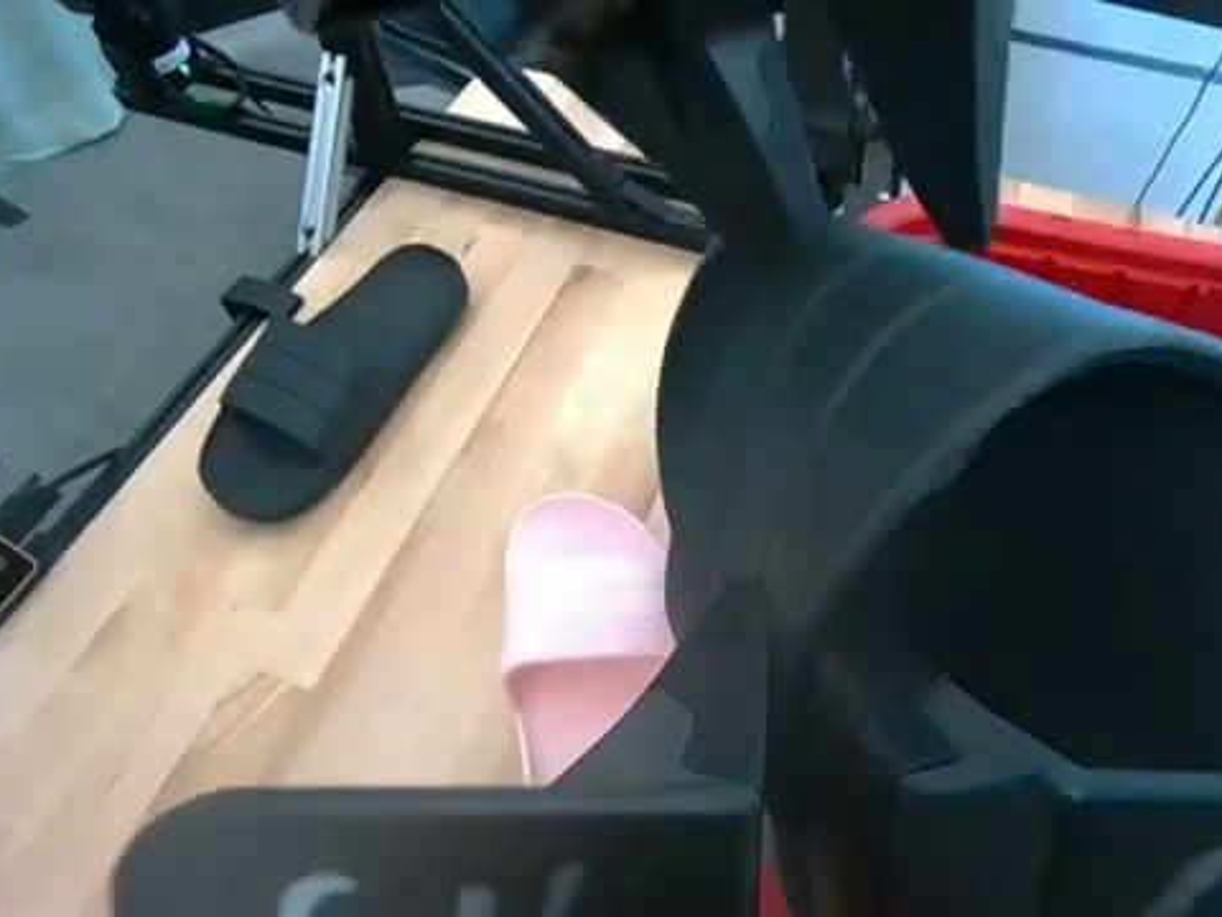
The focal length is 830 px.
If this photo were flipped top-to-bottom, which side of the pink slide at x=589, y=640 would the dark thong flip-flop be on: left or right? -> Left
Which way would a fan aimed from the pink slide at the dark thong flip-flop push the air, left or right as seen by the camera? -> Left
